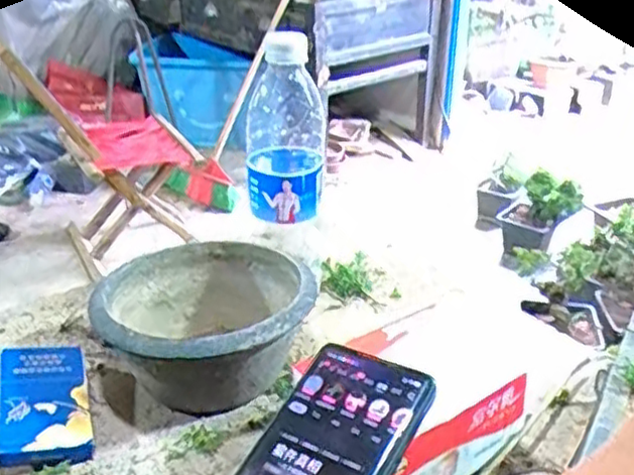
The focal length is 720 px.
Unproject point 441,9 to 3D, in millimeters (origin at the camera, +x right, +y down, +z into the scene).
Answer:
(385, -702, 2215)

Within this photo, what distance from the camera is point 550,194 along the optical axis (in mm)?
1840

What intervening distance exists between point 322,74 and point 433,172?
59.4 centimetres

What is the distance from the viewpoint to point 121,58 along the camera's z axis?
2.04m

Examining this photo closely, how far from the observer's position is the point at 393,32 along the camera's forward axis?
85.11 inches

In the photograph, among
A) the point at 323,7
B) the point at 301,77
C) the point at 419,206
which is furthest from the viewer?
the point at 419,206

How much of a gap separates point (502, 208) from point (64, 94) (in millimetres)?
1259

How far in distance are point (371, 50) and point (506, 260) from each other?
738mm

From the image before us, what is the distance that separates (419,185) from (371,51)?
0.48 m

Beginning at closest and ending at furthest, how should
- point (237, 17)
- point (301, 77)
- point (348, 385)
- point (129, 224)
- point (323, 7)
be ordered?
point (348, 385)
point (301, 77)
point (129, 224)
point (323, 7)
point (237, 17)

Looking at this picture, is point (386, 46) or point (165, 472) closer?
point (165, 472)

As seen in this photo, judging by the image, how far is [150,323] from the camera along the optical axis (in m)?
0.54

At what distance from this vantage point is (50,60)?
1.88 m

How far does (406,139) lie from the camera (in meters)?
2.38

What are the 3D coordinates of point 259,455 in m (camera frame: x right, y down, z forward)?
(-0.031, 0.118, 0.390)

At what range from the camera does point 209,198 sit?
79.79 inches

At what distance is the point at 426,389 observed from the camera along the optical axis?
383 millimetres

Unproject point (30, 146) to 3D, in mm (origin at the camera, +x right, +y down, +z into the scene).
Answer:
(-723, -229, 1823)

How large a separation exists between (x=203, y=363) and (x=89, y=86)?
181.7 centimetres

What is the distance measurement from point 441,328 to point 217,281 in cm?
19.0

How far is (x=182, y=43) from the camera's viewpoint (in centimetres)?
227.3

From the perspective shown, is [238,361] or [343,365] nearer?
[343,365]

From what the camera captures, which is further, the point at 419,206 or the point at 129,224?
the point at 419,206
